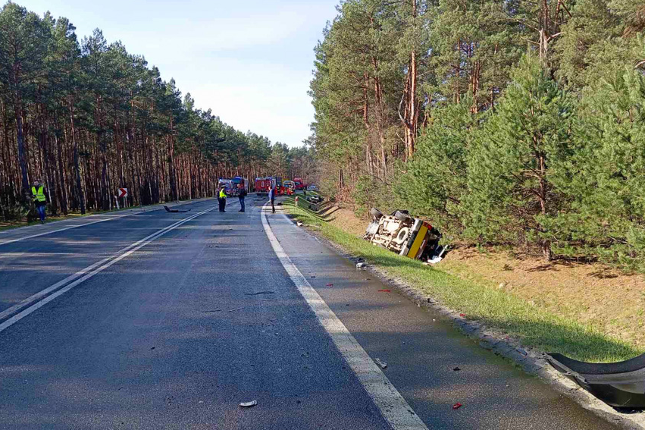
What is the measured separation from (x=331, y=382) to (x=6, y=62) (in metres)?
32.2

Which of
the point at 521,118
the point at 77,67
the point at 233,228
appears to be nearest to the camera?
the point at 521,118

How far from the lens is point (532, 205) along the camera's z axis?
11.8 metres

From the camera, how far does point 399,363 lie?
4.61 meters

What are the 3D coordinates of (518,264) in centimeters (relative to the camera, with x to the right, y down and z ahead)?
(511, 128, 1266)

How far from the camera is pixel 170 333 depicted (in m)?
5.51

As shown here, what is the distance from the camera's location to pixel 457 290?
27.0 feet

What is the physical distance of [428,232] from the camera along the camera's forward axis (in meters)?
16.0

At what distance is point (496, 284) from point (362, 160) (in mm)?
36184

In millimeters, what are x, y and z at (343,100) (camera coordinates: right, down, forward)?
(1515, -8171, 34763)

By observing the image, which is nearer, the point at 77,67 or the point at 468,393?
the point at 468,393

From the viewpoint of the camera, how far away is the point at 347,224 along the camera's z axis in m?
29.0

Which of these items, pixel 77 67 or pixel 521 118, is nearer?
pixel 521 118

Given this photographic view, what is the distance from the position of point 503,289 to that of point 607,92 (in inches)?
180

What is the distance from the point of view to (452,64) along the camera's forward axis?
25.9 metres

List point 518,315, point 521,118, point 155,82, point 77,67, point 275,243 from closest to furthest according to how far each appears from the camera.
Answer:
point 518,315 < point 521,118 < point 275,243 < point 77,67 < point 155,82

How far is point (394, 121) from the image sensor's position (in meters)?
38.8

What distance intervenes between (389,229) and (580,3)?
12.6m

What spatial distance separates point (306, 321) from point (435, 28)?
2122 centimetres

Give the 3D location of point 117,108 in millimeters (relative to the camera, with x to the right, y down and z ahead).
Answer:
(-18318, -9497, 43577)

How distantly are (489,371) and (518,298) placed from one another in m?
5.28

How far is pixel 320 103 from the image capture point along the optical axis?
42515mm

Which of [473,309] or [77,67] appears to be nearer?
[473,309]
